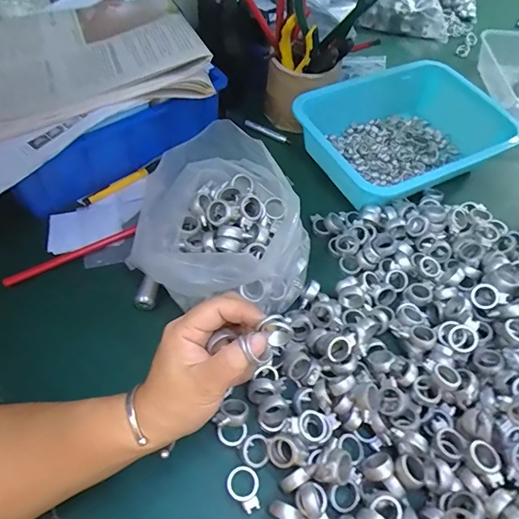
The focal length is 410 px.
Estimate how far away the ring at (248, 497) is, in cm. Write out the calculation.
Opposite edges: (246, 466), (247, 514)
Actual span ≈ 4.0 cm
Apparent span = √((247 - 246)² + (514 - 466)²) = 48 px
Depth = focal length · actual span / apparent span = 410 · 4.0 / 48 = 34.2 cm
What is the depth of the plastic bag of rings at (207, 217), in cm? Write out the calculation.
Opposite edges: (217, 120), (217, 294)
Actual span ≈ 18.2 cm
Apparent span = 294 - 120 = 174 px
Depth = focal length · actual span / apparent span = 410 · 18.2 / 174 = 42.9 cm
